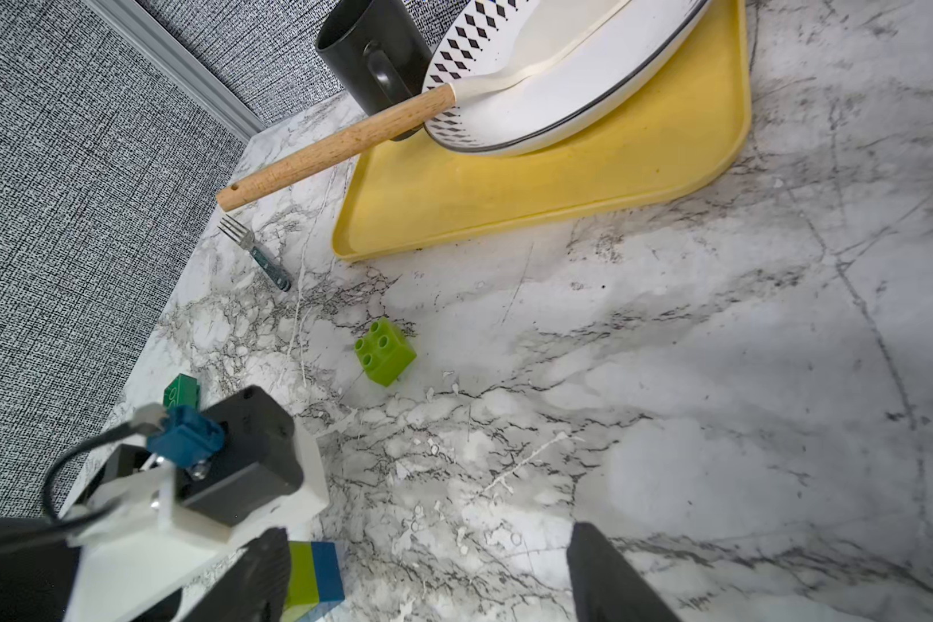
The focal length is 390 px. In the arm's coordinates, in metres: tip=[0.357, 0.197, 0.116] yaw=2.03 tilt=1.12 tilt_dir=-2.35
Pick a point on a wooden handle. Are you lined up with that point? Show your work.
Wooden handle: at (410, 113)
Spot straight below the gripper: (563, 570)
Gap right in the image ~ -0.041 m
Gap up in the image ~ 0.270 m
Image right, in the arm's axes = (cos(yaw), sin(yaw)) = (cos(2.03), sin(2.03)) = (-0.443, 0.896)
Image up, in the arm's axes = (-sin(yaw), cos(yaw)) = (-0.896, -0.443)
Move = gap right * image right + gap up * image up = -0.041 * (-0.443, 0.896) + 0.270 * (-0.896, -0.443) = (-0.224, -0.156) m
Goal = tip + move = (0.357, 0.197) + (-0.224, -0.156) = (0.133, 0.041) m
Length of the move = sqrt((-0.224)**2 + (-0.156)**2) = 0.273 m
Lined up (within 0.02 m)? 0.273 >= 0.02, so no
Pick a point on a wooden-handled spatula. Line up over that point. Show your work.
Wooden-handled spatula: at (563, 22)
Spot straight below the gripper: (563, 570)
Gap right in the image ~ 0.071 m
Gap up in the image ~ 0.329 m
Image right, in the arm's axes = (cos(yaw), sin(yaw)) = (cos(2.03), sin(2.03)) = (-0.443, 0.896)
Image up, in the arm's axes = (-sin(yaw), cos(yaw)) = (-0.896, -0.443)
Move = gap right * image right + gap up * image up = 0.071 * (-0.443, 0.896) + 0.329 * (-0.896, -0.443) = (-0.326, -0.082) m
Goal = tip + move = (0.357, 0.197) + (-0.326, -0.082) = (0.031, 0.115) m
Length of the move = sqrt((-0.326)**2 + (-0.082)**2) = 0.336 m
Lined up to begin with (within 0.02 m)? 0.336 >= 0.02, so no
